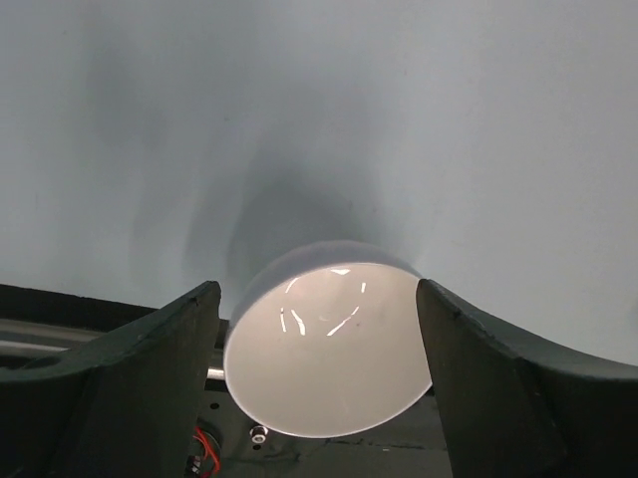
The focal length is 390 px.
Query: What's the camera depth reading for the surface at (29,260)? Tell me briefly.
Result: Roughly 210 mm.
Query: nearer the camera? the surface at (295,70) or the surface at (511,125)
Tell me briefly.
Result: The surface at (295,70), by the look of it.
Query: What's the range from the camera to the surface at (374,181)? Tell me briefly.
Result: Estimated at 224 mm.
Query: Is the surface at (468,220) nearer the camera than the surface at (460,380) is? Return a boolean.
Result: false
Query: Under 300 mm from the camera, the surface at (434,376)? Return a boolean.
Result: true
